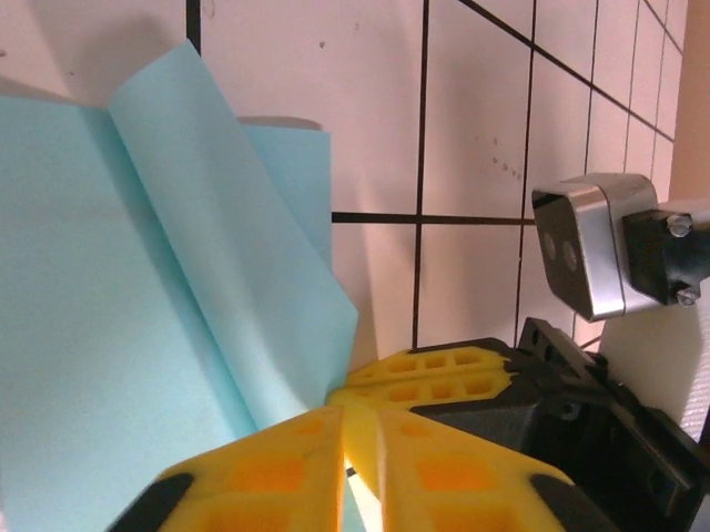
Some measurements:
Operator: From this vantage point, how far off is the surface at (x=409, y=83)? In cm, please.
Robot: 17.7 cm
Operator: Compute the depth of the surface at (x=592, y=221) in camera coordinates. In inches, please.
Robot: 4.9 in
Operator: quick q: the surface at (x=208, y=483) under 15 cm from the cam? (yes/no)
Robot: yes
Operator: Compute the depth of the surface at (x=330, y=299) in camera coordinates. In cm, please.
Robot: 15.6 cm
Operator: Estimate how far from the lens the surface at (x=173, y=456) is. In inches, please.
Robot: 4.8 in
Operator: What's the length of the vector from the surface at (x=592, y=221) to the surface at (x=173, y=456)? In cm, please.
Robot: 13.6 cm
